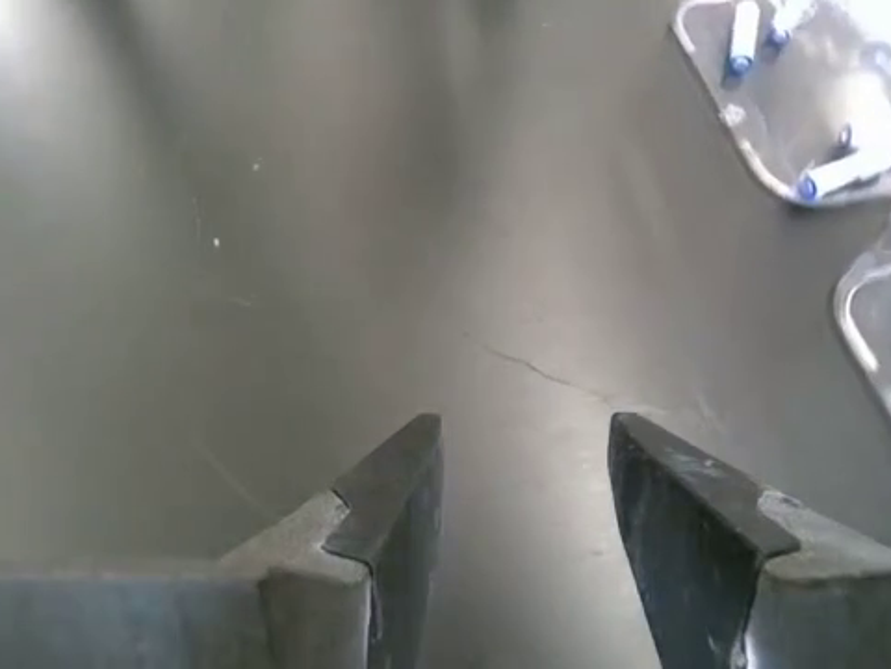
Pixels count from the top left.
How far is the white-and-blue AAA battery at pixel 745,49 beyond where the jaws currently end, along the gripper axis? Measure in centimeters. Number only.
24.1
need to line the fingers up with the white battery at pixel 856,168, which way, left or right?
right
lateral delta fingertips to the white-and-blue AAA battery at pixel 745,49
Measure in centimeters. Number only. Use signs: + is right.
+13.4
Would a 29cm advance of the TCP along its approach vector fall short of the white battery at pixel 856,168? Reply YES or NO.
NO
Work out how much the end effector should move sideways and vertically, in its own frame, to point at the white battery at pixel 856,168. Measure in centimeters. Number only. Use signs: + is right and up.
(+16.5, +3.3)
